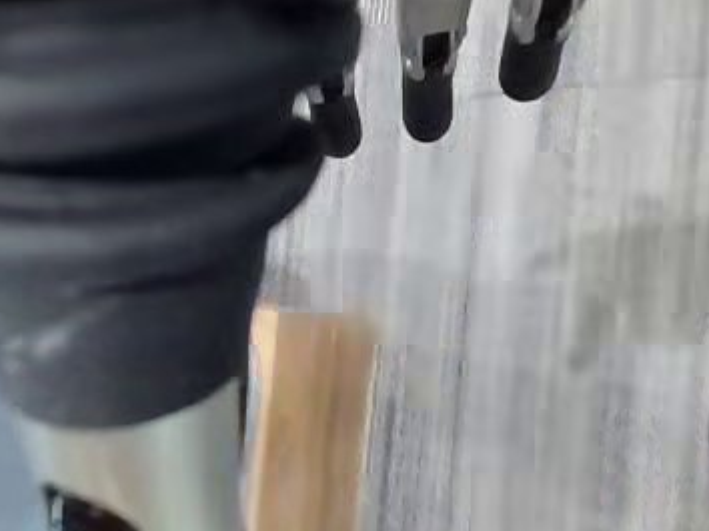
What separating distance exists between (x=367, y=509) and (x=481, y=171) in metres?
0.355

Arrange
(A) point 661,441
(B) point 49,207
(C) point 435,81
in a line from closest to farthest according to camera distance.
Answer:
(B) point 49,207 < (C) point 435,81 < (A) point 661,441

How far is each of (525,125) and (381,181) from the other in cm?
14.3

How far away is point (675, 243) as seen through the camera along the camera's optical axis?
58.8 cm

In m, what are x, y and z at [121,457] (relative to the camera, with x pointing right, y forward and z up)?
(-0.024, 0.062, -0.020)

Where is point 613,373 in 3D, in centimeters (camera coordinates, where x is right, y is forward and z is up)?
(21.8, 59.0, -9.4)

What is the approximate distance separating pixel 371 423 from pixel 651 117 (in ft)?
1.237

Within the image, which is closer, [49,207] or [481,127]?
[49,207]

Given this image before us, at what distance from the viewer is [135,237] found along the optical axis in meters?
0.051

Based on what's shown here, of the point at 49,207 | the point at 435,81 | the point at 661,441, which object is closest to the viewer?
the point at 49,207

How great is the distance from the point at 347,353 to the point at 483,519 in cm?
19.6

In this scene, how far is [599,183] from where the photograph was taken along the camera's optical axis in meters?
0.609

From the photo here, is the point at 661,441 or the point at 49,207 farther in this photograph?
the point at 661,441

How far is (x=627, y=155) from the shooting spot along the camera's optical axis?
60.4 cm

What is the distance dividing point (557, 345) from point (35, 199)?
59.9 cm

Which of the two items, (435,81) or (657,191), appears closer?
(435,81)

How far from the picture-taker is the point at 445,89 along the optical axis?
0.185 meters

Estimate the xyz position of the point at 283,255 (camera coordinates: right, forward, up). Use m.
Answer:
(-0.081, 0.711, 0.011)

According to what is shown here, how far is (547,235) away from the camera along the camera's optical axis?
61.8 centimetres

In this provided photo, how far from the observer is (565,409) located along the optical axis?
1.966ft

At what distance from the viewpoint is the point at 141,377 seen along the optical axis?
60mm

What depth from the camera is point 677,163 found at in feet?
1.947

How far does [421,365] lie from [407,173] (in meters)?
0.195
